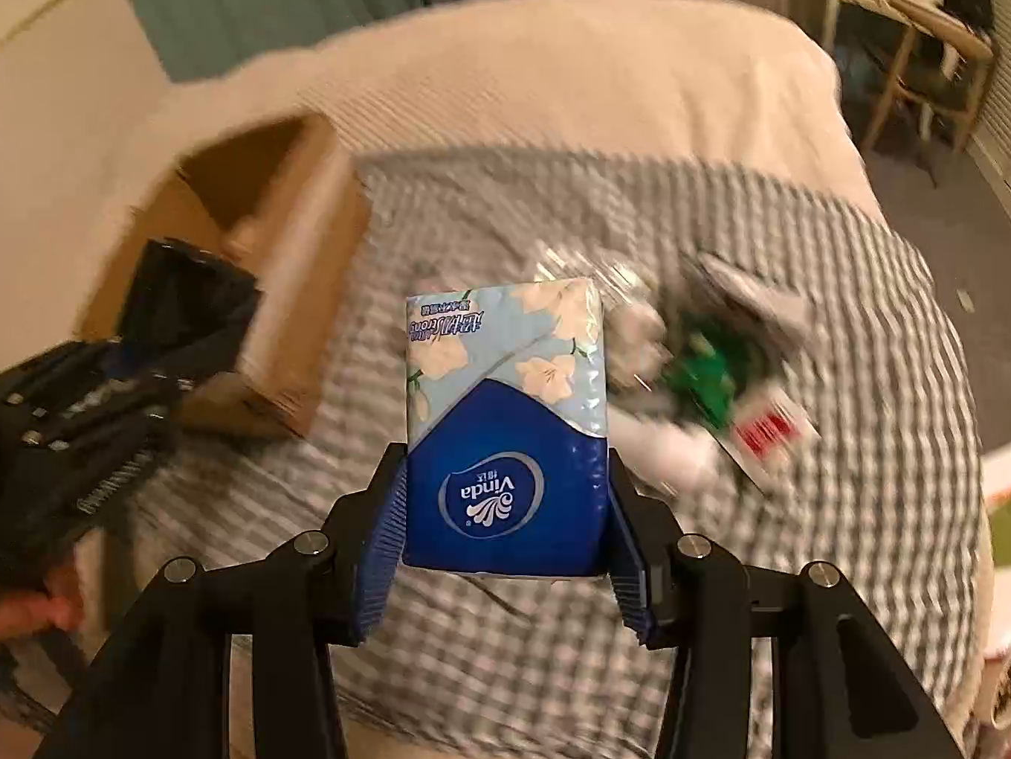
If the blue Vinda tissue pack and the red-and-white sachet @ (772, 431) were swept rightward together in the camera's view, which of the red-and-white sachet @ (772, 431) or the blue Vinda tissue pack would be at the back, liable to be bumped from behind?
=> The blue Vinda tissue pack
Suppose the blue Vinda tissue pack were placed in the red-and-white sachet @ (772, 431)'s spot. Would it appear smaller in the camera image than it does now?
=> Yes
Sorting detections by x ascending, would the box @ (279, 256) come before or after an object sitting exactly at the image centre?
=> Before
Pulled directly away from the camera, would the green packet @ (705, 375) lead the way ahead of the blue Vinda tissue pack?
=> Yes
If the blue Vinda tissue pack is struck on the side facing toward the green packet @ (705, 375), which way does it get knocked from the camera's view, left or right?
=> Left
